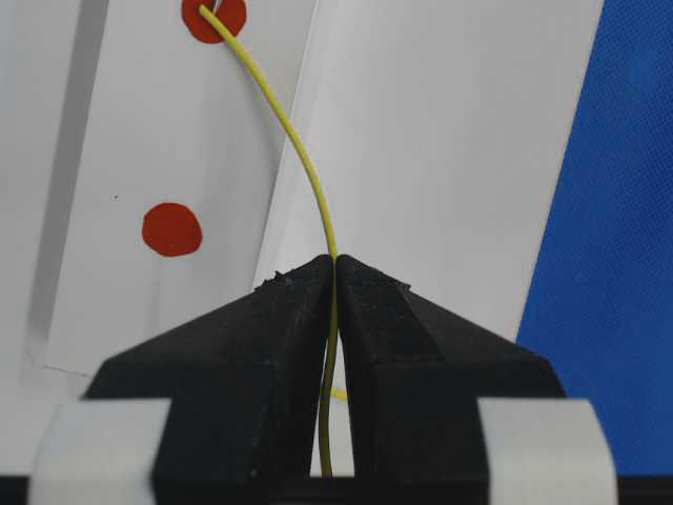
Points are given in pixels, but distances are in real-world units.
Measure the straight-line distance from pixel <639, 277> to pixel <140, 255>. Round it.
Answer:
about 16 cm
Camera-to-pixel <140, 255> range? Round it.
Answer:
about 19 cm
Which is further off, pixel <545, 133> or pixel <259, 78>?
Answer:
pixel <545, 133>
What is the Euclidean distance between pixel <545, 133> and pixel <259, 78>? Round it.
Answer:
about 9 cm
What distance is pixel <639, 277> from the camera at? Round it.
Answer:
about 22 cm
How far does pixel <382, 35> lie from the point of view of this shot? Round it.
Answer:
about 20 cm
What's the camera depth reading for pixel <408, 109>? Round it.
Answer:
about 20 cm
